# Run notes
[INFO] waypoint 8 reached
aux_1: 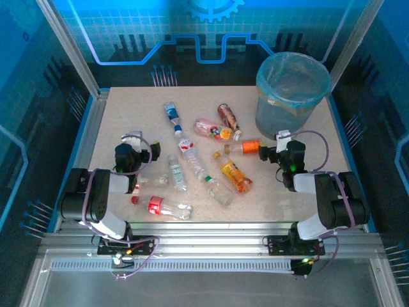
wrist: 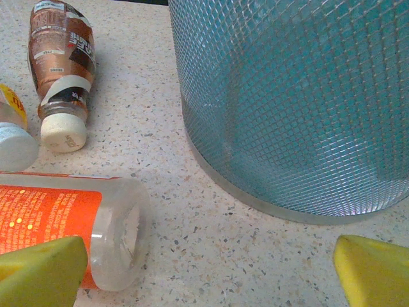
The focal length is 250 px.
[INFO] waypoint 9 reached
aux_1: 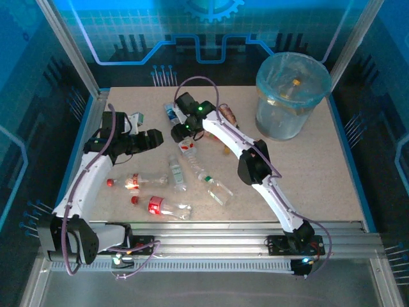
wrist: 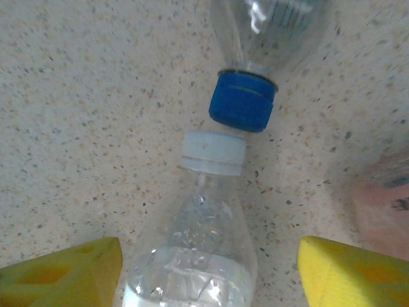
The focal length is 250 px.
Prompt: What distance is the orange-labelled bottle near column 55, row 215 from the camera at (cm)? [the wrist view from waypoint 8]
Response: Around 11.1 centimetres.

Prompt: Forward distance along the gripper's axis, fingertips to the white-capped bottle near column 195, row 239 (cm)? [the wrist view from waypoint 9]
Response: About 1.5 centimetres along the axis.

